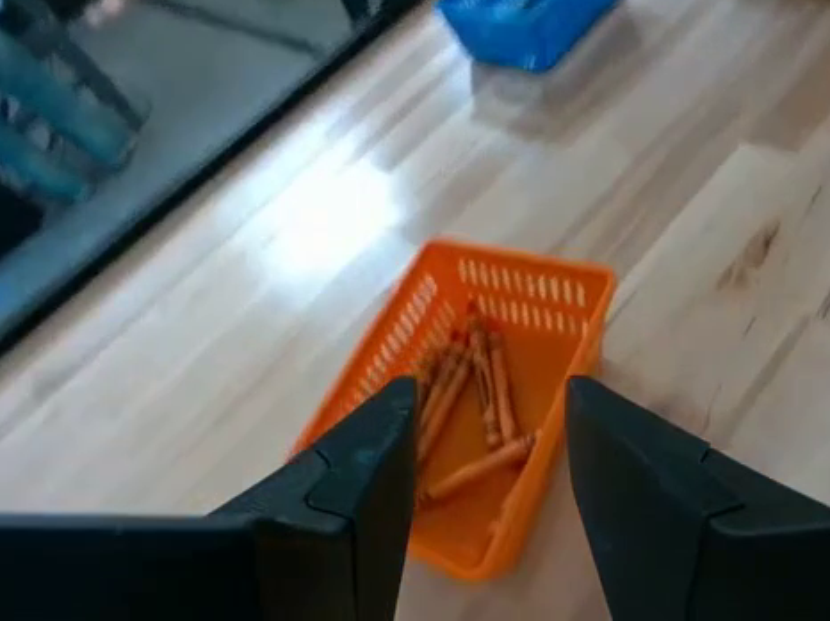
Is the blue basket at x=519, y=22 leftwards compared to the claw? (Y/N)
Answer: N
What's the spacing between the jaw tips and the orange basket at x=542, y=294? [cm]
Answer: 19.9
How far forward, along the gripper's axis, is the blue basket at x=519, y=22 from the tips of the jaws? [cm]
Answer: 39.5
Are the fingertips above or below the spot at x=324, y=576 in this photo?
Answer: above
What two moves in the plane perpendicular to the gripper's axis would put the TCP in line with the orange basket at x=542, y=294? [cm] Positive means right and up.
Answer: 4.0, -4.3
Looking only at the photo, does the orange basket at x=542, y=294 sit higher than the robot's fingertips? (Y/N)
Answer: Y
